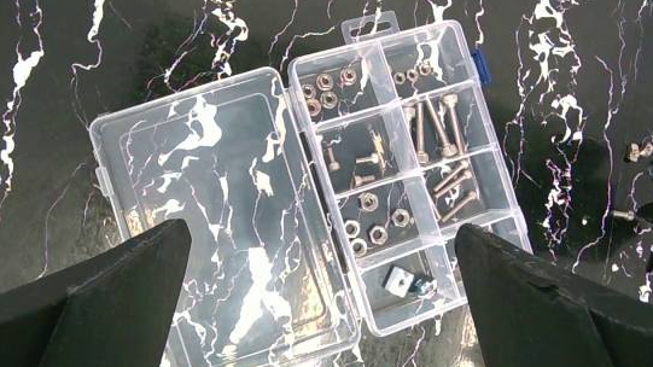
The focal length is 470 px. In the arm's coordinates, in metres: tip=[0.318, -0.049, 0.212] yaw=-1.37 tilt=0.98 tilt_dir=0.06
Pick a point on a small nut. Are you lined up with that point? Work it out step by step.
Small nut: pixel (379, 236)
Spot straight below the gripper: (269, 226)
Gap right in the picture ≈ 0.084 m
Gap up in the picture ≈ -0.006 m
Picture right, in the arm's axes = (cos(yaw), sin(yaw)) = (cos(-1.37), sin(-1.37)) = (0.199, -0.980)
Picture up, in the arm's axes = (-sin(yaw), cos(yaw)) = (0.980, 0.199)
Move = gap right · picture right + gap up · picture up = 0.084 · (0.199, -0.980) + (-0.006) · (0.980, 0.199) = (0.011, -0.084) m
New position = tip + move = (0.318, -0.049) + (0.011, -0.084) = (0.329, -0.133) m
Distance to move = √(0.011² + (-0.084)²) = 0.085 m
Lined up (within 0.02 m)? 0.085 ≥ 0.02, so no
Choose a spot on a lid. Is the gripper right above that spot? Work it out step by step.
Lid: pixel (210, 155)
Spot straight below the gripper: (269, 226)
Gap right in the picture ≈ -0.044 m
Gap up in the picture ≈ 0.051 m
Picture right, in the arm's axes = (cos(yaw), sin(yaw)) = (cos(-1.37), sin(-1.37)) = (0.199, -0.980)
Picture up, in the arm's axes = (-sin(yaw), cos(yaw)) = (0.980, 0.199)
Move = gap right · picture right + gap up · picture up = -0.044 · (0.199, -0.980) + 0.051 · (0.980, 0.199) = (0.041, 0.053) m
New position = tip + move = (0.318, -0.049) + (0.041, 0.053) = (0.359, 0.004) m
Distance to move = √(0.041² + 0.053²) = 0.067 m
Lined up (within 0.02 m)? 0.067 ≥ 0.02, so no
